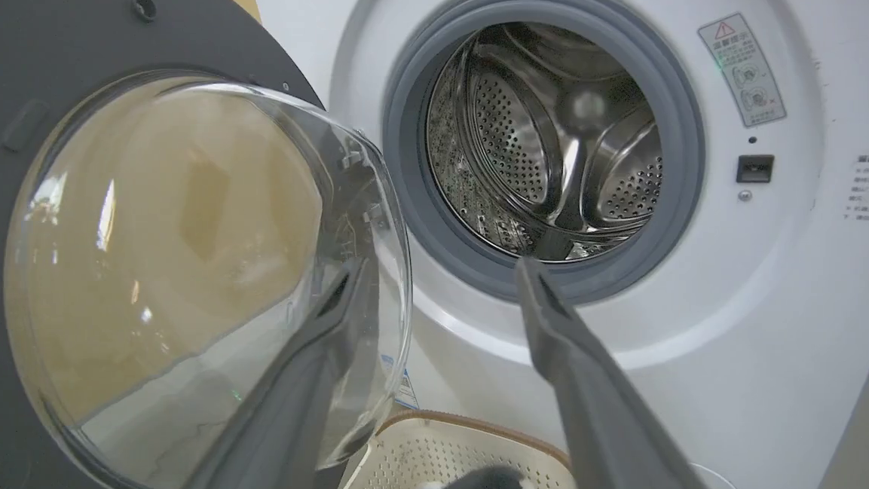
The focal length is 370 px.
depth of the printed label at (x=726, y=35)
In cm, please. about 25.3 cm
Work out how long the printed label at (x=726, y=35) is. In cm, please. about 8.2 cm
